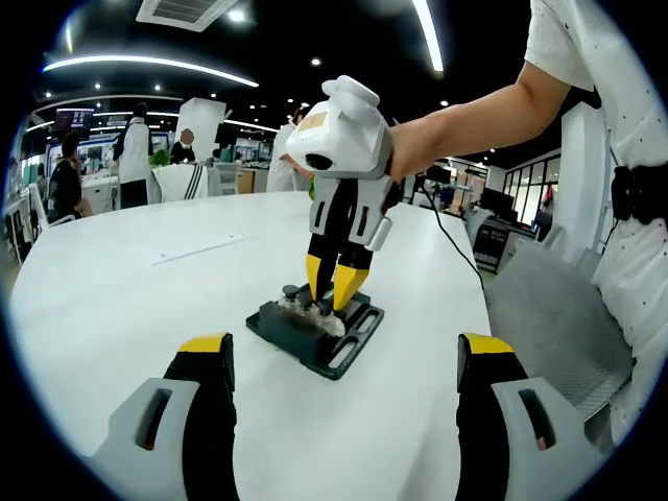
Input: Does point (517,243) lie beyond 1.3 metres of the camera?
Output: Yes.
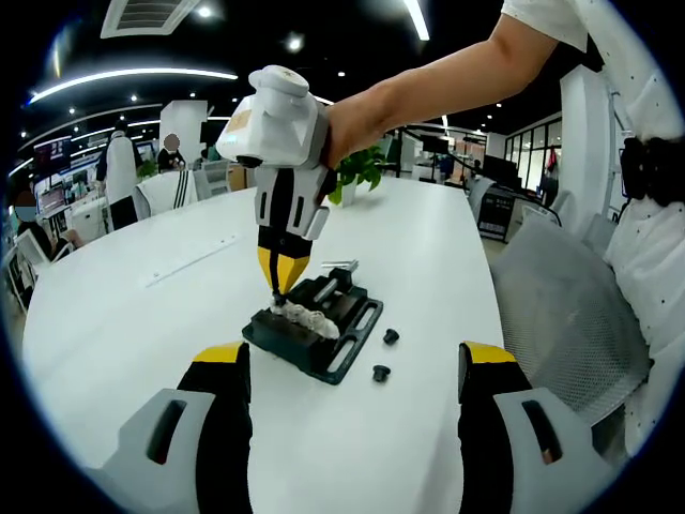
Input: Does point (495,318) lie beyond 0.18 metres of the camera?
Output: Yes.
